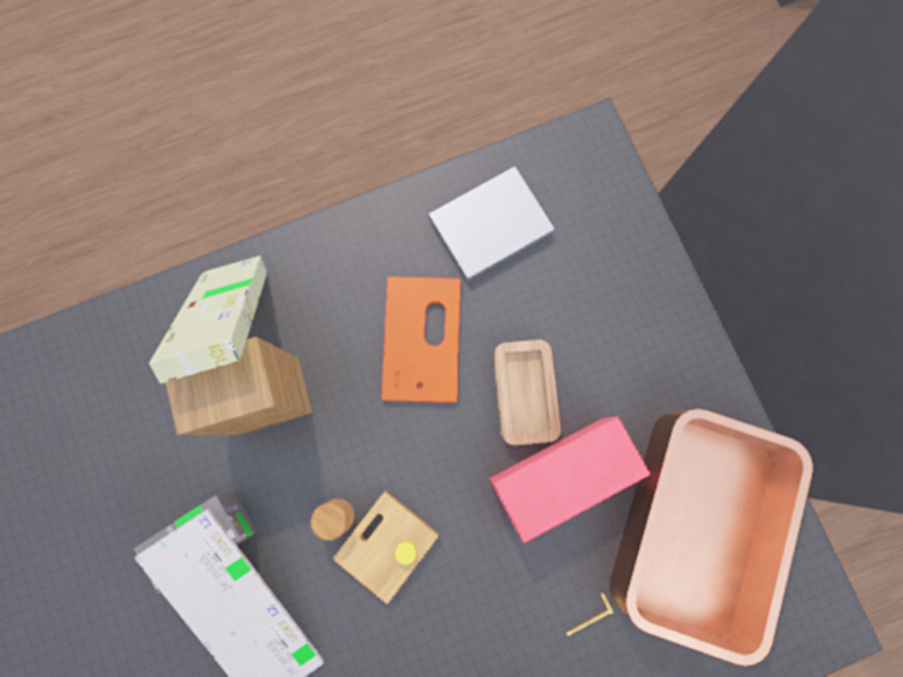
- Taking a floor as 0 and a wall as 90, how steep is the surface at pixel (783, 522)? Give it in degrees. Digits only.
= 89
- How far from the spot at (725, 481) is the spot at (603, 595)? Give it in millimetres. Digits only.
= 152
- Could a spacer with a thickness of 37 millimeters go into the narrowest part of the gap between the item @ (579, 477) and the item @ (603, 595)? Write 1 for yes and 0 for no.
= 1
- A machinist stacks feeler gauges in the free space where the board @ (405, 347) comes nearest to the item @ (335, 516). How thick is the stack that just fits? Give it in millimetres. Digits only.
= 96
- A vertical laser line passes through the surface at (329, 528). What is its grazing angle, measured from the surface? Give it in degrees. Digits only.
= 90
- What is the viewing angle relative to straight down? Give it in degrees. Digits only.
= 9
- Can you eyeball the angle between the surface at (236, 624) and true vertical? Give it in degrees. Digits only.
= 72
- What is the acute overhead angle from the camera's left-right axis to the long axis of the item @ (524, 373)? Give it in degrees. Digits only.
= 85
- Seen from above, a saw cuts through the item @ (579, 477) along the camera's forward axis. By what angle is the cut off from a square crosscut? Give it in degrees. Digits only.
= 27
